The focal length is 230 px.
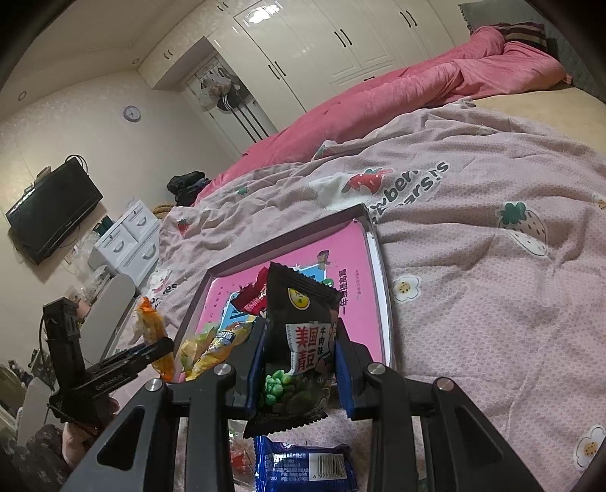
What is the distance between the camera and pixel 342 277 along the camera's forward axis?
0.261 m

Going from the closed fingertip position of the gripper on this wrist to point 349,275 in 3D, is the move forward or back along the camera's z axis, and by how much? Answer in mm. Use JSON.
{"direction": "forward", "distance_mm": 129}

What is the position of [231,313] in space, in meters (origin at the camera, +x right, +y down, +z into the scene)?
(-0.102, 0.073, 0.331)

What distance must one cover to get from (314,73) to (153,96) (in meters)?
2.045

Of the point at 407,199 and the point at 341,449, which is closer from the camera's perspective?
the point at 341,449

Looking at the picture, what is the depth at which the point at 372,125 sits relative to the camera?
0.568 metres

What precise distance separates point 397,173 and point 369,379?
29.7 cm

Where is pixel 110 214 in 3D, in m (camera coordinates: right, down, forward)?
(-1.569, -0.420, 1.413)

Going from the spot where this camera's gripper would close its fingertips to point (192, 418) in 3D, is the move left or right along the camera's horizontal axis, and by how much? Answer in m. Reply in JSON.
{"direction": "left", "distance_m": 0.031}

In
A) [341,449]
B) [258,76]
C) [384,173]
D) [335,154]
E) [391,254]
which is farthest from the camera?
[258,76]

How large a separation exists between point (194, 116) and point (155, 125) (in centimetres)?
82.8

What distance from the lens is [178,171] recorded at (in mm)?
2205

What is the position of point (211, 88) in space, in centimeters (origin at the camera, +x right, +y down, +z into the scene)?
(-122.8, -242.5, 234.6)

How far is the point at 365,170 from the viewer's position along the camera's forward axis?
1.189 feet

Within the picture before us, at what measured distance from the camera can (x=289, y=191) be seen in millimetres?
453

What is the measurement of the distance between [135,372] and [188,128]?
3.277 meters

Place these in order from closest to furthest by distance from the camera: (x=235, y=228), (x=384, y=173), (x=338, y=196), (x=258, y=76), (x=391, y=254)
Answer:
(x=391, y=254) < (x=384, y=173) < (x=338, y=196) < (x=235, y=228) < (x=258, y=76)

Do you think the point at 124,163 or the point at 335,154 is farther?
the point at 124,163

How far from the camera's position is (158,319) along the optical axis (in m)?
0.229

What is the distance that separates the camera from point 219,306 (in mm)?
361

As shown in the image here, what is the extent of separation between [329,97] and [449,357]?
2652 mm

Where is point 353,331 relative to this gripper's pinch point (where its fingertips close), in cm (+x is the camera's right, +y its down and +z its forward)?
(4.8, 2.5, 7.7)

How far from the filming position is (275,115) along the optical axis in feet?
7.285

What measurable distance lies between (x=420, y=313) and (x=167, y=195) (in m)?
2.466

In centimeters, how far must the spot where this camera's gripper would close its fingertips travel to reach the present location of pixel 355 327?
9.6

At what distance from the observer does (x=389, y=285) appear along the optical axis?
0.734 ft

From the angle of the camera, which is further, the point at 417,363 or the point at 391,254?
the point at 391,254
